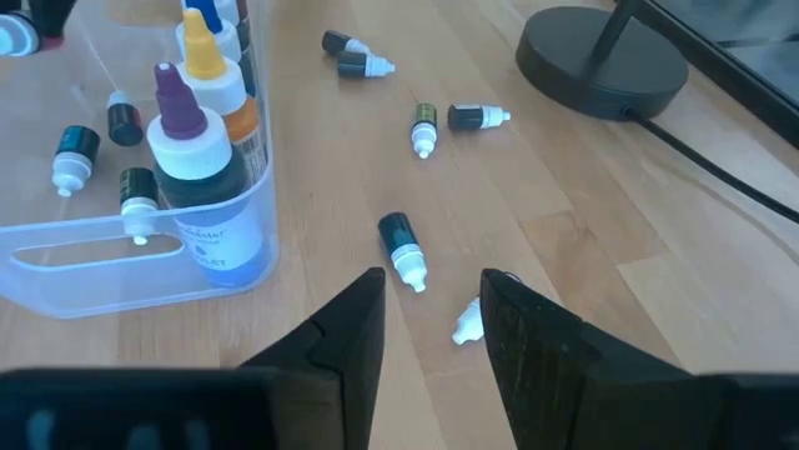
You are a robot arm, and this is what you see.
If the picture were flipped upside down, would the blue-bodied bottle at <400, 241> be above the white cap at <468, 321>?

no

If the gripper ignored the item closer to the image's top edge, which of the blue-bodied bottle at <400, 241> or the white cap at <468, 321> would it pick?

the white cap

